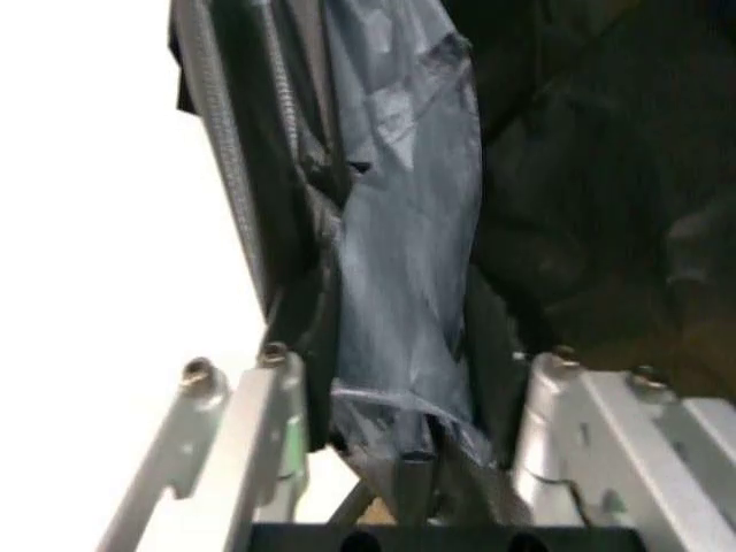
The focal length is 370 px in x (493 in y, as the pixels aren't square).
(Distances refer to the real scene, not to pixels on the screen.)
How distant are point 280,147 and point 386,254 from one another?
4.7cm

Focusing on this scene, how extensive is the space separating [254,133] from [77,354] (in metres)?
0.202

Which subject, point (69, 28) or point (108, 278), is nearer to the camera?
point (69, 28)

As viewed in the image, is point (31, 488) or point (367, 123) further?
point (31, 488)

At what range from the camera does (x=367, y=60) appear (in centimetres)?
13.4

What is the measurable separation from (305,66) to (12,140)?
0.523 ft

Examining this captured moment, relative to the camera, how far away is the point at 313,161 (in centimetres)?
13.2

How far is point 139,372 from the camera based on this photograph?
0.879ft

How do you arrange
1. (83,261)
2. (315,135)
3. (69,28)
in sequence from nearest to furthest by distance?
(315,135), (69,28), (83,261)

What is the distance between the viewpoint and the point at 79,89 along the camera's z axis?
7.20 inches

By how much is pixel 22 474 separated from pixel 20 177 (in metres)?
0.168

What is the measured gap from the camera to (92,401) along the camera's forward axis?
0.845 feet

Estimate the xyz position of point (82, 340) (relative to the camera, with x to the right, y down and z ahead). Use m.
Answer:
(-0.184, 0.029, 0.236)

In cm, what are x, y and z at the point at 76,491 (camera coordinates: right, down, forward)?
(-22.6, 12.3, 28.3)

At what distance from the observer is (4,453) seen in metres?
0.240

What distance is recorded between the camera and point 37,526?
27.8cm

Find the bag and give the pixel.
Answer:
[401, 265]

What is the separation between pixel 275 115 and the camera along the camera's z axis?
127 millimetres
